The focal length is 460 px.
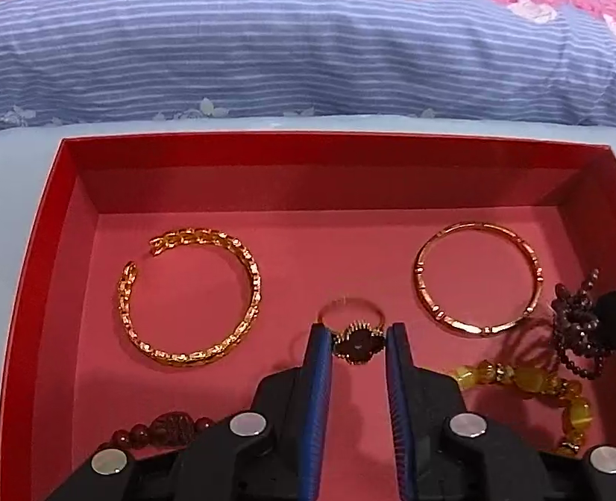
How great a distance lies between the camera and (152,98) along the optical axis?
26.3 centimetres

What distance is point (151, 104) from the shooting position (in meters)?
0.266

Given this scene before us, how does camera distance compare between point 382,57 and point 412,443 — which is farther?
point 382,57

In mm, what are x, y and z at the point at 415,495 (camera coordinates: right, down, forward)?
(16, 39, 63)

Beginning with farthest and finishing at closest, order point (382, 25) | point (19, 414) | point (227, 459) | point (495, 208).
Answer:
point (382, 25)
point (495, 208)
point (19, 414)
point (227, 459)

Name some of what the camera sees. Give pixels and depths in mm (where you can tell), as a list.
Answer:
- small gold ring (352, 330)
- gold bangles (479, 278)
- red box (57, 210): 154 mm

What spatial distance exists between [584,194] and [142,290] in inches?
8.24

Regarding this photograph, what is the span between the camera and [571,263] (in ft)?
0.655

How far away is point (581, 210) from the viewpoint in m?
0.200

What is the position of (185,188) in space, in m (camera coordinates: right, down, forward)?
(-0.051, -0.025, 0.185)

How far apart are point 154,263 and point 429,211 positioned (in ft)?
0.411

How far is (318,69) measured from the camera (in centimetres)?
25.7

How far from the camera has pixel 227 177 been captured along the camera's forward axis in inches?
7.16

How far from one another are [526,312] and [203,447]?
16.0cm

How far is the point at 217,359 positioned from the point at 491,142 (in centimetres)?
13.9

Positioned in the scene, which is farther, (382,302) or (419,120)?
(419,120)

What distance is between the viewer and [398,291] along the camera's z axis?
0.619ft

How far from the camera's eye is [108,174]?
0.173m
